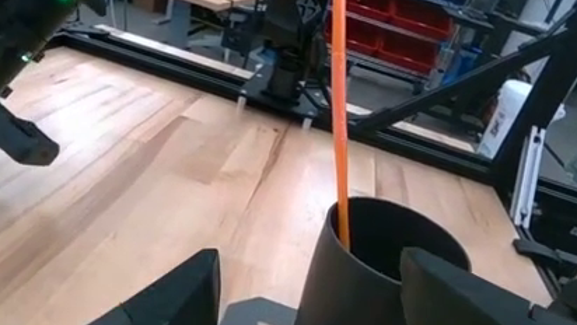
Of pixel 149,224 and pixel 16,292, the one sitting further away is pixel 149,224.
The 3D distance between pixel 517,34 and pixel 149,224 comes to 5.172m.
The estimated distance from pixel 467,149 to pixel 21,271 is 0.730m.
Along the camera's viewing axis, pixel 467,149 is 0.826m out.
